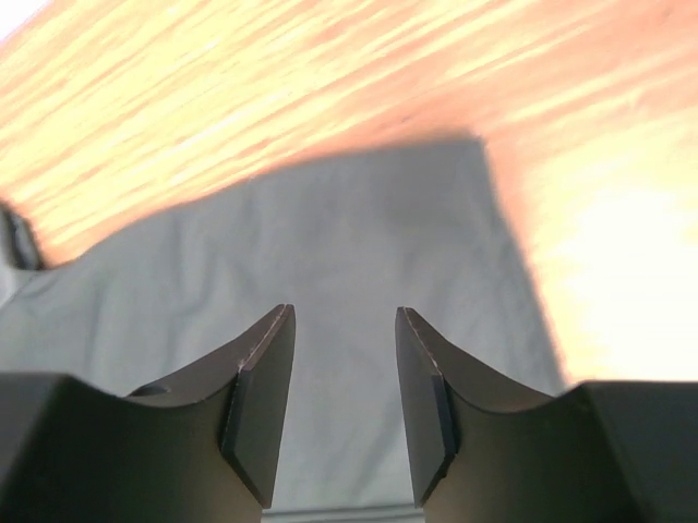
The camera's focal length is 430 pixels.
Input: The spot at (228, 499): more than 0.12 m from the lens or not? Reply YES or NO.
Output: NO
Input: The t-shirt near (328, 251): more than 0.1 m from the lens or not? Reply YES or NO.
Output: YES
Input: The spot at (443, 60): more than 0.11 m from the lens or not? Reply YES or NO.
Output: YES
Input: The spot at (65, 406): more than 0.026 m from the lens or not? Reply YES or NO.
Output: YES
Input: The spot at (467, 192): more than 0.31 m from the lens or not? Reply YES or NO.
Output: NO
